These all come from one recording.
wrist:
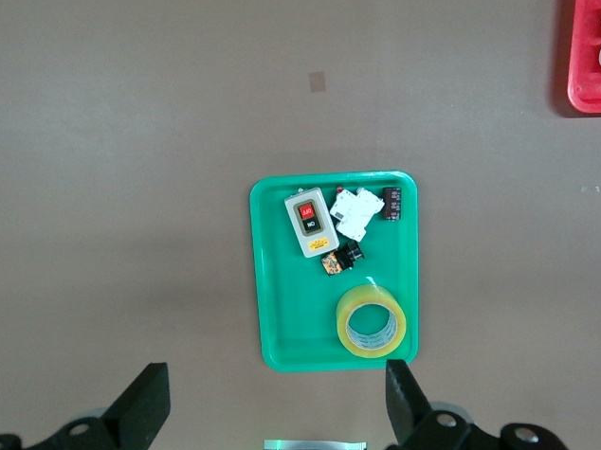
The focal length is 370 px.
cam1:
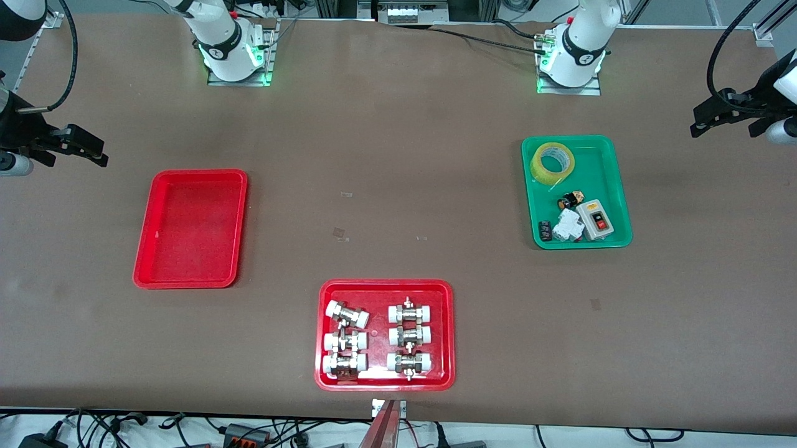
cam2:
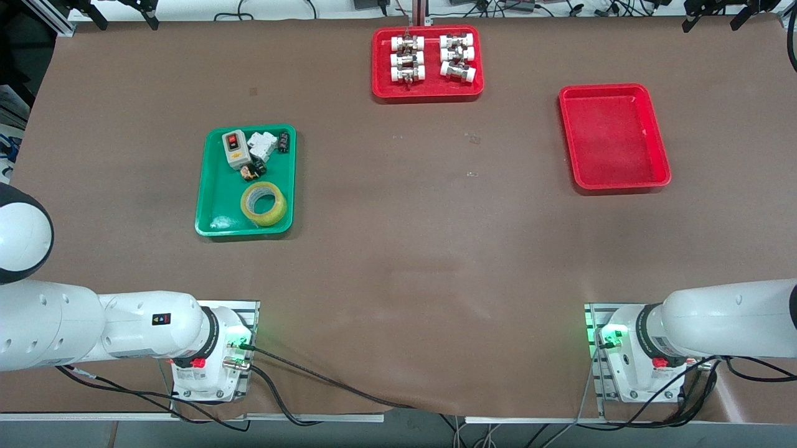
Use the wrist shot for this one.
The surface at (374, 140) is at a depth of 58.8 cm.
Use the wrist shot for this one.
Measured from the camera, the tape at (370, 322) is 63.8 cm away.
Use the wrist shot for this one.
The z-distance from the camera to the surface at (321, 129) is 58.7 cm.
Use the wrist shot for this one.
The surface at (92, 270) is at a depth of 63.5 cm.
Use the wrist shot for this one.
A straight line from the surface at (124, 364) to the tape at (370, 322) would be 45.0 cm long.
